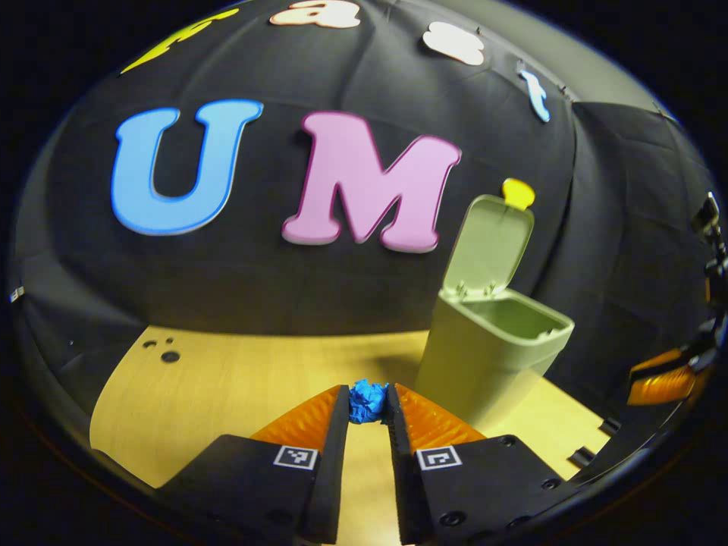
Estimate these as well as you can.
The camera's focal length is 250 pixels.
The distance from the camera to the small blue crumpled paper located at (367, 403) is 114 mm.
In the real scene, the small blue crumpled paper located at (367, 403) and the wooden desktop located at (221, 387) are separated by 448 mm, point to point.
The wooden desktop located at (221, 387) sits 389 mm from the camera.
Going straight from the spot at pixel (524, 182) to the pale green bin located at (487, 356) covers 589 mm.
